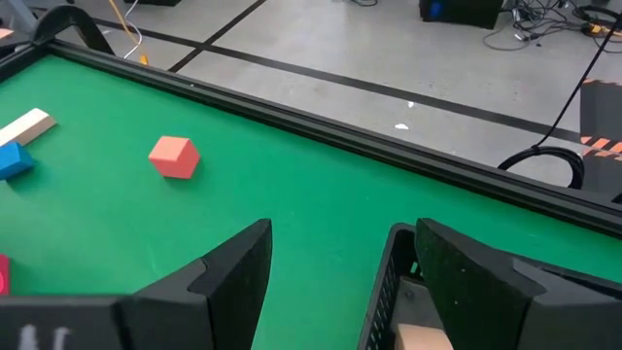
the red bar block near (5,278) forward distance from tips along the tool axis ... 117 mm
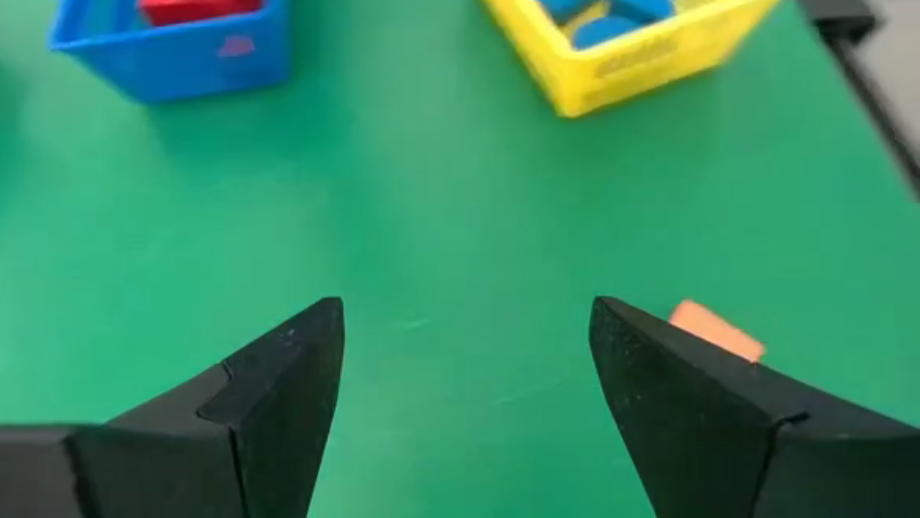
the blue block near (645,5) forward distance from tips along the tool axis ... 197 mm
